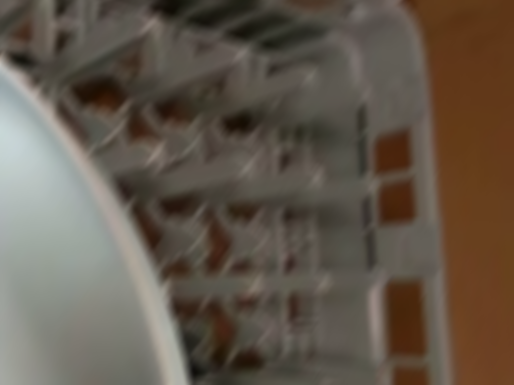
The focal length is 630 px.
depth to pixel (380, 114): 0.401 m.
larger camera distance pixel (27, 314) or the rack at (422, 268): The rack at (422, 268).
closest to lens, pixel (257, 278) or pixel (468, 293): Pixel (257, 278).
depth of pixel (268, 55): 0.370 m.
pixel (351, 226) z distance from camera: 0.395 m.
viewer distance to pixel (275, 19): 0.359 m.
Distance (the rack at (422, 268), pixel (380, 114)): 0.099 m.
